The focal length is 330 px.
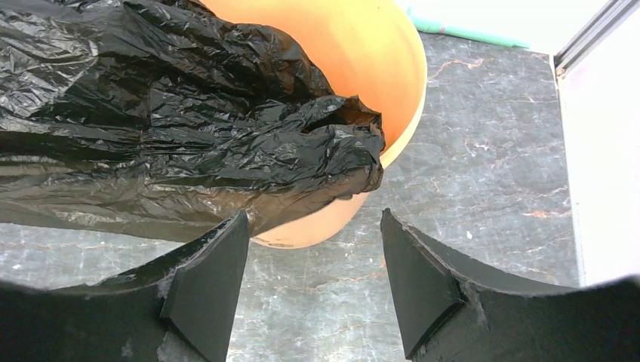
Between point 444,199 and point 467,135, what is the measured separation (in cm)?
12.3

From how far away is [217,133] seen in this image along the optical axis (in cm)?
19.8

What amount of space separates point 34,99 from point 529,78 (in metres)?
0.67

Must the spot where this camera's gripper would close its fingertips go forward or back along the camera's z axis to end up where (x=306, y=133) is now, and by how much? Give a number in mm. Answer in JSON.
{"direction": "forward", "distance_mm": 56}

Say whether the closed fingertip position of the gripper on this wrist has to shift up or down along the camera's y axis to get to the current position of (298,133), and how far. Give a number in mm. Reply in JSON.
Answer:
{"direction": "up", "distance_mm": 48}

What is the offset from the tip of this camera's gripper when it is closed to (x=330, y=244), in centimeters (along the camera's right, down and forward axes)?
(1.8, 6.8, 29.2)

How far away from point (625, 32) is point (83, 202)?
0.72 m

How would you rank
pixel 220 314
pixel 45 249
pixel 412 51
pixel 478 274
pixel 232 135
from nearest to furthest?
pixel 478 274 → pixel 220 314 → pixel 232 135 → pixel 412 51 → pixel 45 249

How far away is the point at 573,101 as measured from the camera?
1.845 feet

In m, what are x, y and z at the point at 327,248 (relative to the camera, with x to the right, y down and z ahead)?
(0.012, 0.089, 0.439)

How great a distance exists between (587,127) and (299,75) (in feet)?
1.76

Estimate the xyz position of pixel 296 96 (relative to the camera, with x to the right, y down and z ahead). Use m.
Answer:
(-0.016, -0.063, 0.238)

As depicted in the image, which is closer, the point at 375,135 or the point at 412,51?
the point at 375,135

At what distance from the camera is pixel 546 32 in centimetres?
58.2

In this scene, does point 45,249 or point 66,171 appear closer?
point 66,171

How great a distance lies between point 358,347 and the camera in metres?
0.39

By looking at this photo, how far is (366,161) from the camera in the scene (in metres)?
0.20

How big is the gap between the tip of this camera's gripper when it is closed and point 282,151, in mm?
62

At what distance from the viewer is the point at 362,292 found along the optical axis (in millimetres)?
418

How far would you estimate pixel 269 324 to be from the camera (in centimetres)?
40.0

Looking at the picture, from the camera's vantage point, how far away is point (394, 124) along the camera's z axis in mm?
272

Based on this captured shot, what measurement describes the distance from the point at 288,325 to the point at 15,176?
0.32 m

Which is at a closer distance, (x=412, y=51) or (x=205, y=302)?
(x=205, y=302)

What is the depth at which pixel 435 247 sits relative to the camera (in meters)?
0.10

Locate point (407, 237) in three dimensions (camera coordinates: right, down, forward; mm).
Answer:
(30, 19, 111)

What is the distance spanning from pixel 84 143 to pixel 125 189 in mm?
31

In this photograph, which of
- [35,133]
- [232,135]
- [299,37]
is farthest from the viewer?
[299,37]
